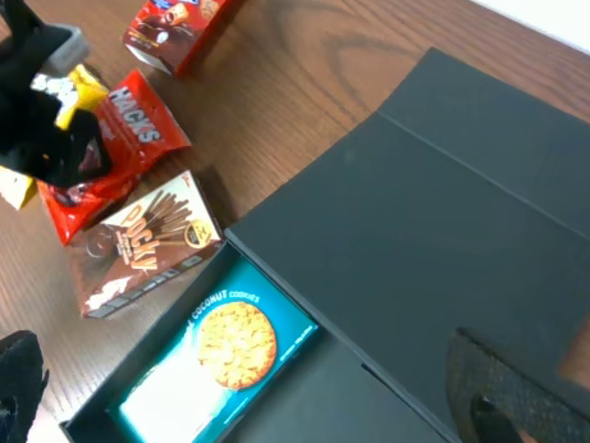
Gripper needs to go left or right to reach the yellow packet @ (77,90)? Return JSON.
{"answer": "left"}
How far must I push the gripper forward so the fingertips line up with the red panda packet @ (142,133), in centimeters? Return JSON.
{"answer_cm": 32.7}
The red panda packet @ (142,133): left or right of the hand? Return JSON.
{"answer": "left"}
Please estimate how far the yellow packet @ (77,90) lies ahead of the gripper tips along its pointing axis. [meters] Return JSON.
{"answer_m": 0.398}
